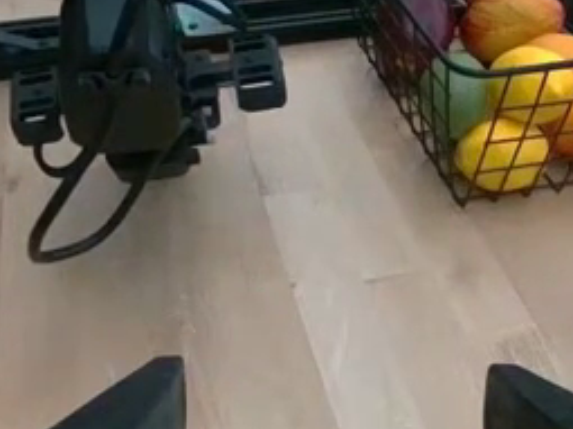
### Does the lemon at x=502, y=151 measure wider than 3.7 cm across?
yes

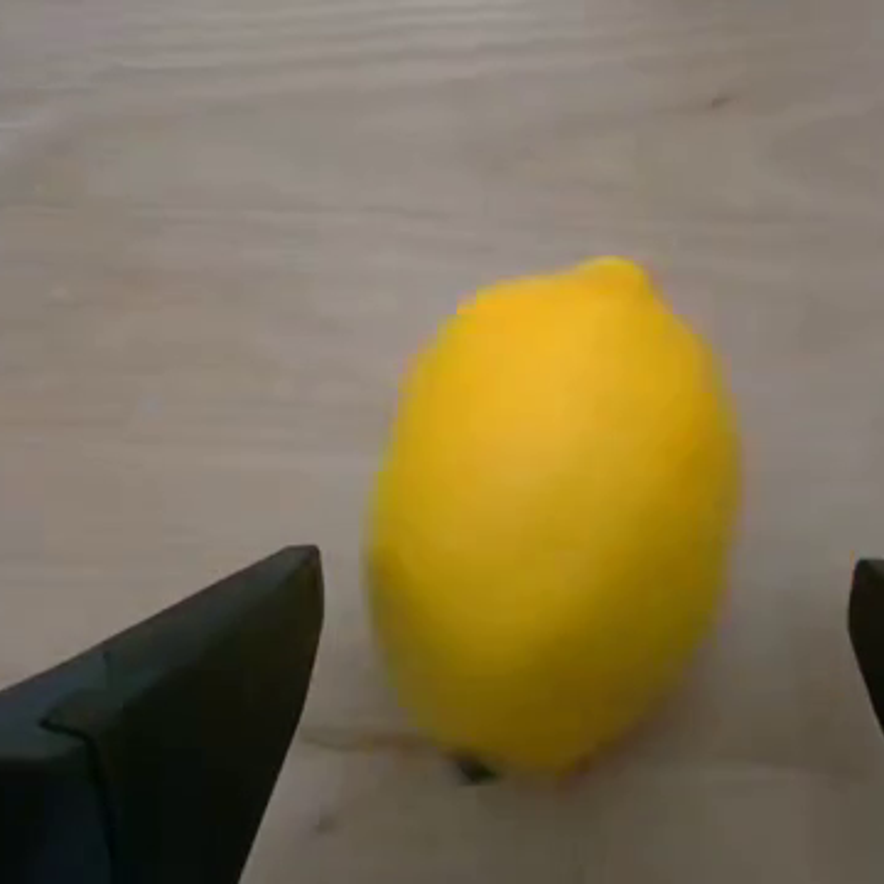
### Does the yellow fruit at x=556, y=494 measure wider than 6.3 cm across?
no

